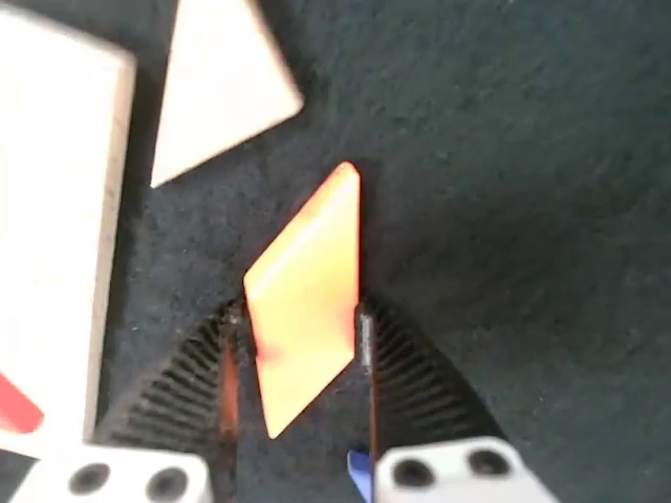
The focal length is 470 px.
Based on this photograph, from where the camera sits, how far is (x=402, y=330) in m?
0.109

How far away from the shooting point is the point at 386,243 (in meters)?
0.112

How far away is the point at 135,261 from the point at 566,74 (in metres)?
0.103

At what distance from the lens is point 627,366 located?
0.417ft

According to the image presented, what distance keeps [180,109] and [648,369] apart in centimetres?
13.4

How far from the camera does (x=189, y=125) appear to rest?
3.78 inches

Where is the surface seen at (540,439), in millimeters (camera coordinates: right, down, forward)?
(62, 57, 141)

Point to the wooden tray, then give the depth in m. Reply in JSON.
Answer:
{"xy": [62, 190], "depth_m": 0.105}

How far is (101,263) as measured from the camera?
11.4 cm

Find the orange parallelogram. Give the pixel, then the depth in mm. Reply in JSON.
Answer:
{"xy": [306, 298], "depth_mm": 114}

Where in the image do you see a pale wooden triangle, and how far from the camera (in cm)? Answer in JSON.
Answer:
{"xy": [219, 90], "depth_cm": 9.2}

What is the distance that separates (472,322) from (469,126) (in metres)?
0.051

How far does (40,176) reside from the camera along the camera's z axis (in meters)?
0.104

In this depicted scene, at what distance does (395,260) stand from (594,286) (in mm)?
49

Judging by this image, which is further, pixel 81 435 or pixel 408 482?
pixel 81 435

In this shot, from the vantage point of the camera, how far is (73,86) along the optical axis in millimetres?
94

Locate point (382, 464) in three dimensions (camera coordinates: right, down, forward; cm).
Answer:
(0.8, 3.5, 7.6)

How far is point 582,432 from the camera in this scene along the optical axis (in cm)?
13.9

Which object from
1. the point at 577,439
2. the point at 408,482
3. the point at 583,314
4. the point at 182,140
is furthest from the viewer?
the point at 577,439

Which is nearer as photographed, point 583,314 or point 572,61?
point 572,61
